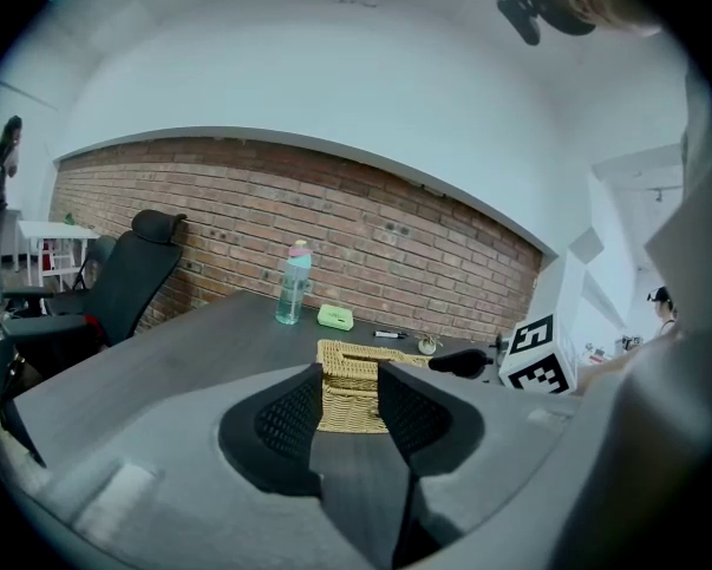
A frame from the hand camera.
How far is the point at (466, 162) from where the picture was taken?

approx. 62.2 cm

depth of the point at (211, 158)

approx. 61.8 cm

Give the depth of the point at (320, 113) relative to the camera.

approx. 53.0 cm

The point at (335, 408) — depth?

approx. 22.8 cm

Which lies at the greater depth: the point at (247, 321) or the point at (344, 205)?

the point at (344, 205)

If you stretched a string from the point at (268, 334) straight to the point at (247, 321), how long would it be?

approx. 9.1 cm

